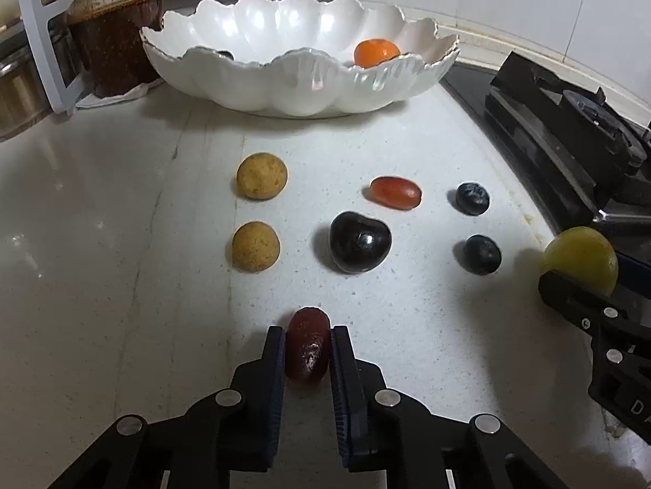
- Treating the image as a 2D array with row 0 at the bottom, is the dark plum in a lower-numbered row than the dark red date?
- no
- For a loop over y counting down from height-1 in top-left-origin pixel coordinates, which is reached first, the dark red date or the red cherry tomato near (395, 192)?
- the dark red date
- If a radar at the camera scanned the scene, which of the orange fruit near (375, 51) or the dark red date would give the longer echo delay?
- the orange fruit
